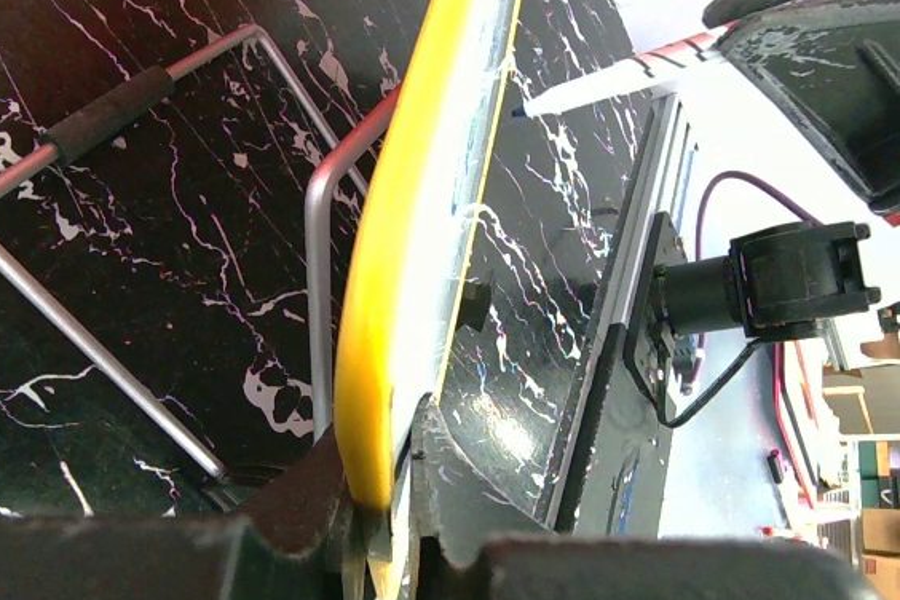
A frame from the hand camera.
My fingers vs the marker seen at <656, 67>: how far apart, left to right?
Roughly 8.1 centimetres to the right.
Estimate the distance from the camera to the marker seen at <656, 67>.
Roughly 18.6 centimetres.
